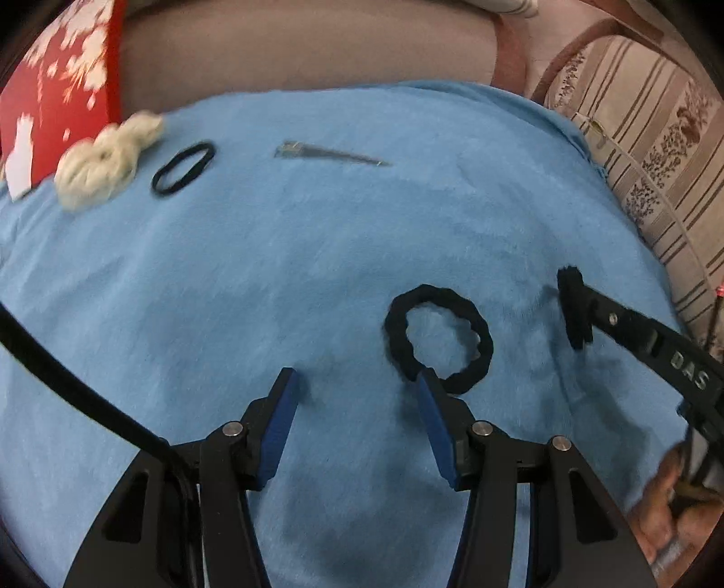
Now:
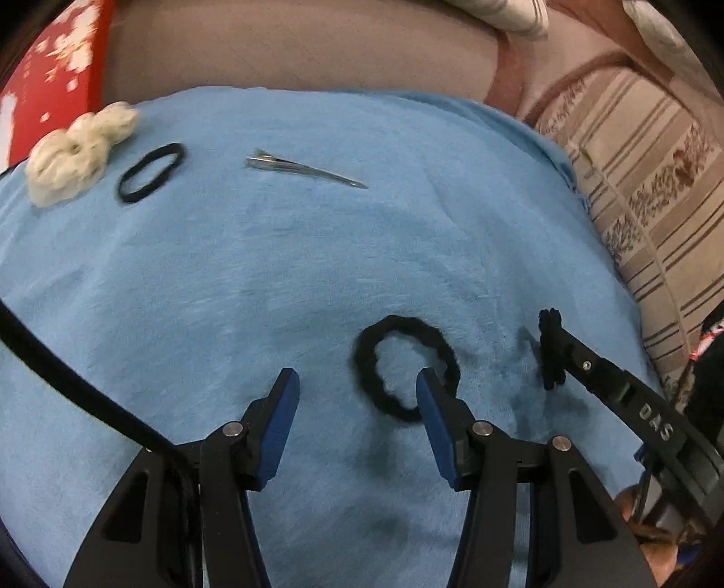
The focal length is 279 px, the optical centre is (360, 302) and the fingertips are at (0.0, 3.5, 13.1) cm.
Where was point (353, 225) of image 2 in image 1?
[380, 199]
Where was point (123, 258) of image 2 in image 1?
[162, 244]
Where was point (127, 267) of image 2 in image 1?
[166, 252]
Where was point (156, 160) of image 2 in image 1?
[188, 157]
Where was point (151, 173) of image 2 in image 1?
[185, 168]
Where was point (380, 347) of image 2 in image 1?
[412, 313]
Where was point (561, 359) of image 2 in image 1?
[587, 316]
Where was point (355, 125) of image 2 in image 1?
[372, 113]
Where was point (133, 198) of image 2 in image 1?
[168, 192]
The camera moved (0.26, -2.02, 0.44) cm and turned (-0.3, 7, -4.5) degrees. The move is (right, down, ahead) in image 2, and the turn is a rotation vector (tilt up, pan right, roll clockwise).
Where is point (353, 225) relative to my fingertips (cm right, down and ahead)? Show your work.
In image 1: (380, 199)
Lens distortion: too large to triangulate
Depth ≈ 16.6 cm
Right of the camera ≈ -0.4 cm
Down from the camera ≈ -4.8 cm
From the fingertips = (right, down, depth) - fingertips = (-0.4, -4.8, 16.6) - (0.0, 3.5, 13.1) = (-0.4, -8.3, 3.5) cm
Between the fingers? no
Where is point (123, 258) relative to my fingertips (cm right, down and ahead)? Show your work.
In image 1: (162, 244)
Lens distortion: too large to triangulate
Depth ≈ 11.2 cm
Right of the camera ≈ -13.2 cm
Down from the camera ≈ -2.5 cm
From the fingertips = (right, down, depth) - fingertips = (-13.2, -2.5, 11.2) - (0.0, 3.5, 13.1) = (-13.2, -6.0, -1.9) cm
Between the fingers? no
